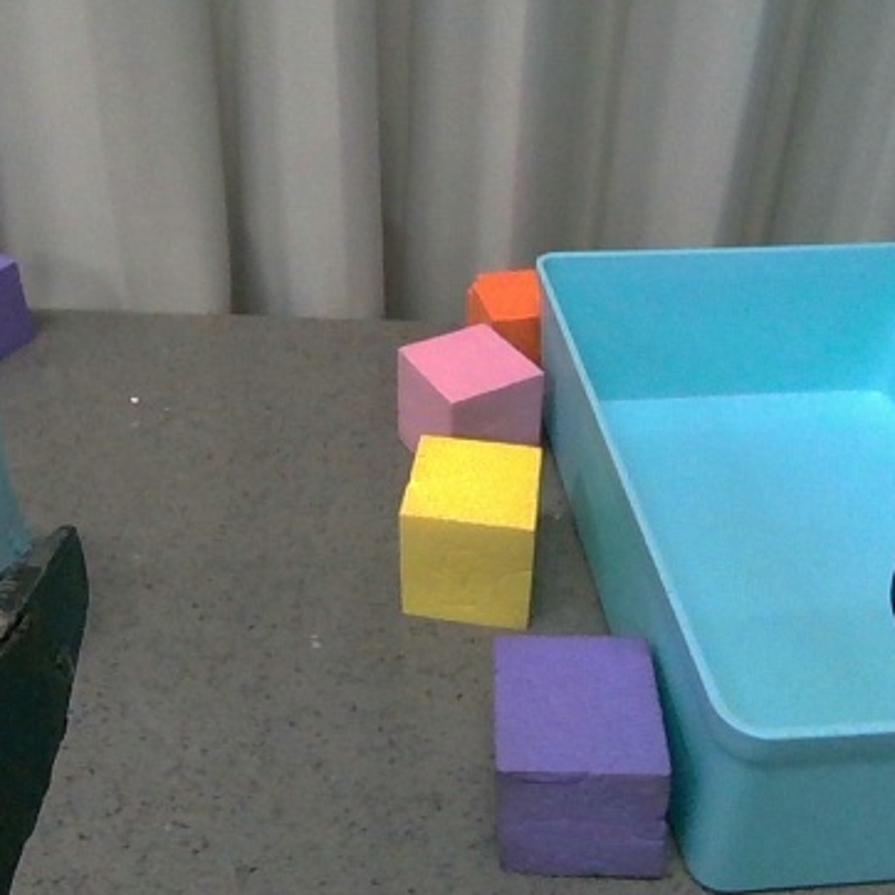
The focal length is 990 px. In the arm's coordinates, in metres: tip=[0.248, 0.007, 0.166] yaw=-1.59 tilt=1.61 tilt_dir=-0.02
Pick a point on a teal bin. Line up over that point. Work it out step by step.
Teal bin: pixel (762, 817)
Going straight down, the gripper lands: below the picture
Error right in the picture: about 0.107 m
Error up in the picture: about 0.129 m
Picture right, in the arm's axes = (cos(yaw), sin(yaw)) = (cos(-1.59), sin(-1.59)) = (-0.019, -1.000)
Picture up, in the arm's axes = (-sin(yaw), cos(yaw)) = (1.000, -0.019)
Move = error right * picture right + error up * picture up = 0.107 * (-0.019, -1.000) + 0.129 * (1.000, -0.019) = (0.127, -0.109) m
New position = tip + move = (0.248, 0.007) + (0.127, -0.109) = (0.375, -0.102) m
Length of the move = sqrt(0.127^2 + (-0.109)^2) = 0.167 m
Already lined up (within 0.02 m)? 0.167 >= 0.02, so no
